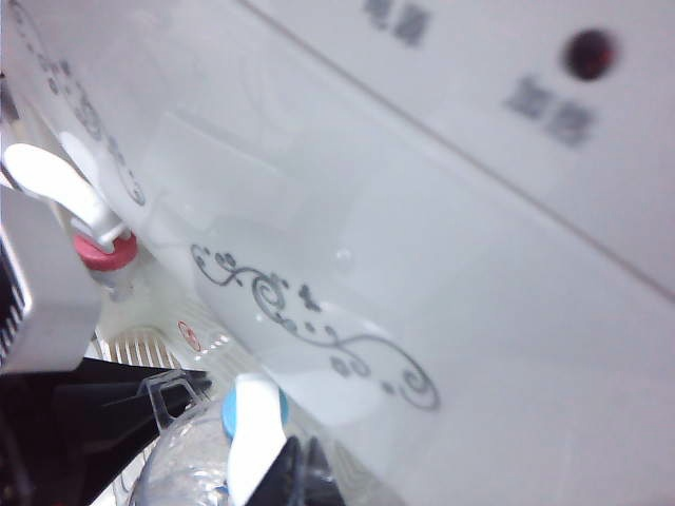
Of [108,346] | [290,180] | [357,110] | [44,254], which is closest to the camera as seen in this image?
[357,110]

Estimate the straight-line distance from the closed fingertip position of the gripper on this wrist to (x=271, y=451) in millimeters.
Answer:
61

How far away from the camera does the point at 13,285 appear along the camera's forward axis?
119 millimetres

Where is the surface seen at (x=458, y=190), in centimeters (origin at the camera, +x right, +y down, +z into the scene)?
(1.7, -0.9, 7.0)

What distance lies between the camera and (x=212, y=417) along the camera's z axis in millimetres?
192

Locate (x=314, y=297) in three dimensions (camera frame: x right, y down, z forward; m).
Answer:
(-0.007, 0.011, 0.111)

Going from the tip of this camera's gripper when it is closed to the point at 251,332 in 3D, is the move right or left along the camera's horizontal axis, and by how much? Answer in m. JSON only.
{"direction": "left", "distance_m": 0.019}

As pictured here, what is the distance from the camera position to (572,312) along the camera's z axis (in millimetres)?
68

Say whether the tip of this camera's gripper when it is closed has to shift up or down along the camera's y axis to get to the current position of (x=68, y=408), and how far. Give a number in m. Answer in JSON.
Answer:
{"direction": "down", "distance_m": 0.023}

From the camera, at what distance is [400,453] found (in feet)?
0.396

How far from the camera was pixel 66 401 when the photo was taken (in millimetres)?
190

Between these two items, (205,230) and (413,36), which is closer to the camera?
(413,36)

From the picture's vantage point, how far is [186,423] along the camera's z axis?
0.191 m

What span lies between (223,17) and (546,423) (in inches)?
3.60

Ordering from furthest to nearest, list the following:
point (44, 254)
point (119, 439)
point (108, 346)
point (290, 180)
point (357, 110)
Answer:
point (108, 346) > point (119, 439) > point (44, 254) > point (290, 180) > point (357, 110)

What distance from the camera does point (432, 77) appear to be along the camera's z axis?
0.064m

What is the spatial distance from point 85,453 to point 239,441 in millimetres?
64

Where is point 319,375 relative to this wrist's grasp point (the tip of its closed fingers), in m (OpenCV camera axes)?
(0.002, -0.004, 0.034)

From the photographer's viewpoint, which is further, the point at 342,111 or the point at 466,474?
the point at 466,474

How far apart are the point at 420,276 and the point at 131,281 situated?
19.2 cm

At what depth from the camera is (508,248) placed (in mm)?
69

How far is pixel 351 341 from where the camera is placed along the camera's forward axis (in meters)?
0.110

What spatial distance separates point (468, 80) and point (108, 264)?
0.639ft

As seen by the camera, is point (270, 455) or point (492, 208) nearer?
point (492, 208)

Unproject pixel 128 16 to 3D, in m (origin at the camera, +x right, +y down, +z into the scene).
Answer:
(-0.049, -0.054, 0.110)

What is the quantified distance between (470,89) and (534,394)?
5.1 centimetres
